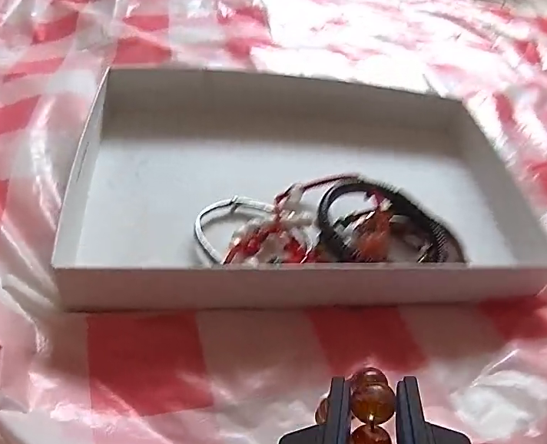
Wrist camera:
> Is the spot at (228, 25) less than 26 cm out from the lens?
Nope.
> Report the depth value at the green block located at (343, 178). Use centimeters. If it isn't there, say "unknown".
unknown
